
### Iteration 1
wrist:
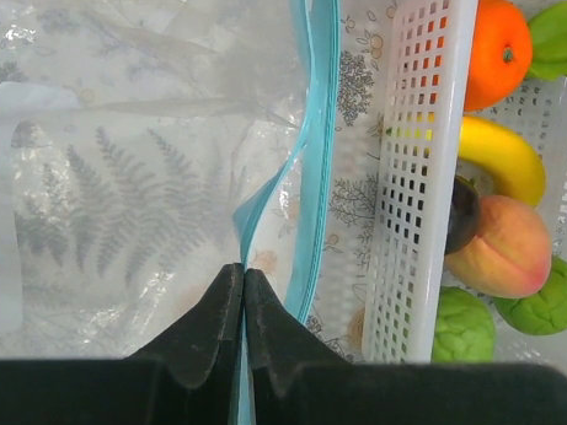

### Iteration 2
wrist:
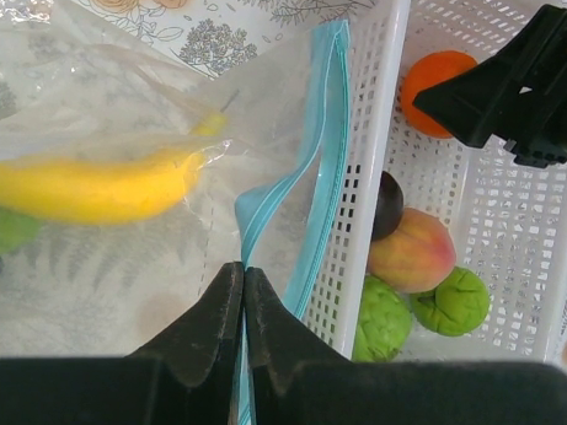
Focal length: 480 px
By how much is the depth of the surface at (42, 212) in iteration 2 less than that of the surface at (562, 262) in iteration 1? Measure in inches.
6.3 in
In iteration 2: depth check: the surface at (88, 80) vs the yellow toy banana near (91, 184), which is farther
the surface at (88, 80)

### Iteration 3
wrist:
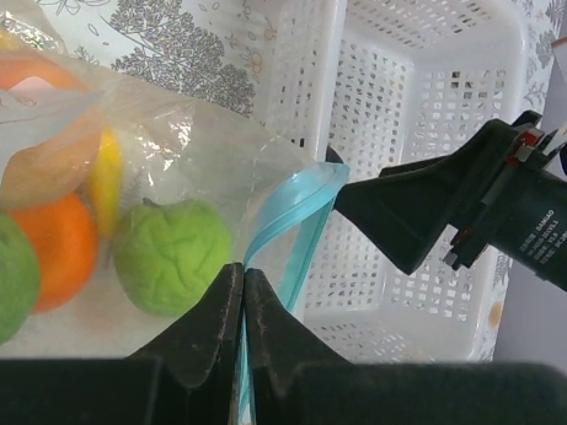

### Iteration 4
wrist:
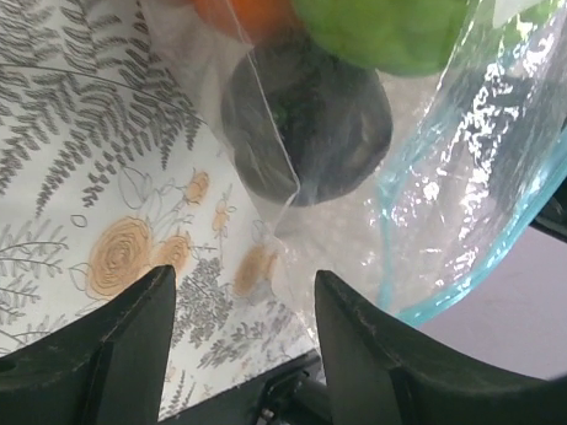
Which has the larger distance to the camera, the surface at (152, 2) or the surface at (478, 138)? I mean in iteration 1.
the surface at (478, 138)
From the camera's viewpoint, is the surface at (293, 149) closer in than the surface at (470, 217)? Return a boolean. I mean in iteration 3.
false
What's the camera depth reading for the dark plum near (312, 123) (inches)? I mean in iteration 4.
5.7 in
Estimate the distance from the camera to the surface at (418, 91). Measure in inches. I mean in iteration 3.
20.5 in
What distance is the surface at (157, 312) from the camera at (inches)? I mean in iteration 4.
4.8 in
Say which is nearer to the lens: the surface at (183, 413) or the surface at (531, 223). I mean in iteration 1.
the surface at (183, 413)
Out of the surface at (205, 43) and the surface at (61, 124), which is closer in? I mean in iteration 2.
the surface at (61, 124)
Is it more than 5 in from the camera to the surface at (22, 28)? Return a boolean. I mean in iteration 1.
true
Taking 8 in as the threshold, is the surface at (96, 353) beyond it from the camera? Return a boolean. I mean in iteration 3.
true
